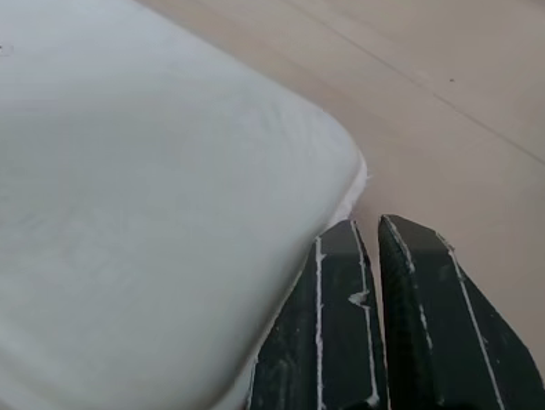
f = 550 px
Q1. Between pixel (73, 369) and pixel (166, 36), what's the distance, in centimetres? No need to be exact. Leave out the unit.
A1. 9

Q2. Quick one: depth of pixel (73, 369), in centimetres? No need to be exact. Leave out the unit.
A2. 7

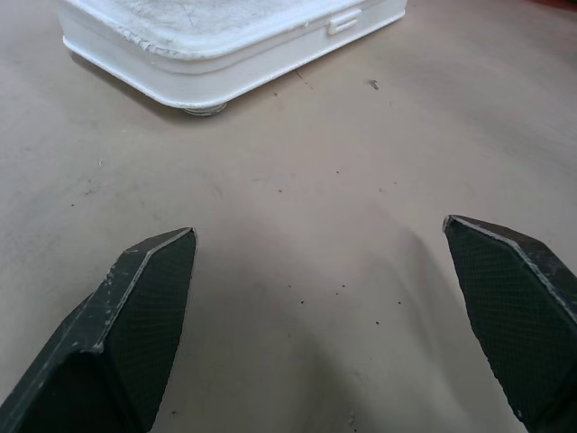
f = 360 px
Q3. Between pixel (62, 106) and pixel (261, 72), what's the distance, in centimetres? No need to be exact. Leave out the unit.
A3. 8

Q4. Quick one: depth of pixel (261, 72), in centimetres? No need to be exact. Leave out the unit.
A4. 15

